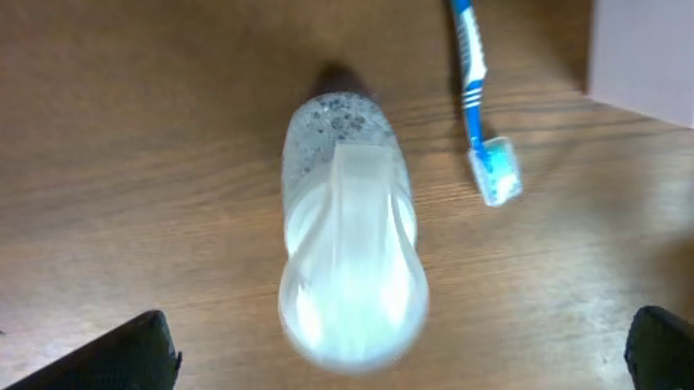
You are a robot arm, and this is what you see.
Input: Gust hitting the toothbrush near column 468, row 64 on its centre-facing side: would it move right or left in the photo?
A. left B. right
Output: B
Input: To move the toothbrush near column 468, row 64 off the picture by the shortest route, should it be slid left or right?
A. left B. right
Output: B
